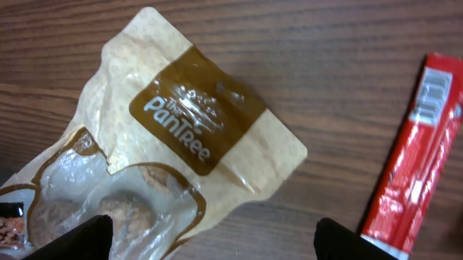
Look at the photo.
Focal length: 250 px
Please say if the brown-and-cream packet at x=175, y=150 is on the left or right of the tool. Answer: left
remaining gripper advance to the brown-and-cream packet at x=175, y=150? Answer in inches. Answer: 2.8 inches
